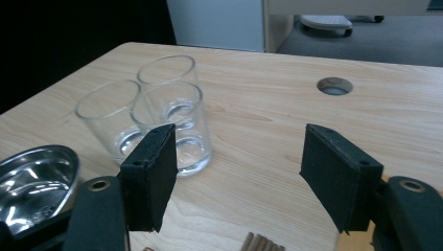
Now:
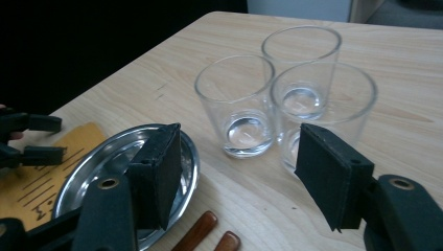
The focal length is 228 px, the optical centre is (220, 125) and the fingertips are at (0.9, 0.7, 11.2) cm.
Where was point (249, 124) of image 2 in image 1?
[138, 138]
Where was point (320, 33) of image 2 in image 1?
[184, 60]
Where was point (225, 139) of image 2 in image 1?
[116, 153]
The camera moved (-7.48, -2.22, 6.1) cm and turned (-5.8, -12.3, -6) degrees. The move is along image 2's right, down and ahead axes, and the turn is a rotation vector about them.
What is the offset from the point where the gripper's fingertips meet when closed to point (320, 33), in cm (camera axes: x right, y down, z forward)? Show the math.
In image 1: (184, 60)
Lens distortion: small
Without the rotation = (184, 60) rotated by (5.8, 12.3, 6) degrees = (241, 34)
Disparity in x = 241 - 320 = -79 px
Pixels from centre = 241 - 220 = 21 px
Depth = (focal length * move right - pixels from centre * move ahead) / disparity = (228 * (-7.48) - 21 * 6.1) / (-79) = (-1705.44 - 128.1) / (-79) = -1833.54 / (-79) = 23.2 cm
Right of the camera = (x - centre x) * depth / focal length = (320 - 220) * 23.2 / 228 = 10.2 cm
Down from the camera = (y - centre y) * depth / focal length = (33 - 125) * 23.2 / 228 = -9.4 cm
Offset = (right, down, depth) - fingertips = (10.2, -9.4, 23.2) - (0.9, 0.7, 11.2) = (9.3, -10.1, 12.0) cm
If I closed now, would that point be between the fingertips? no
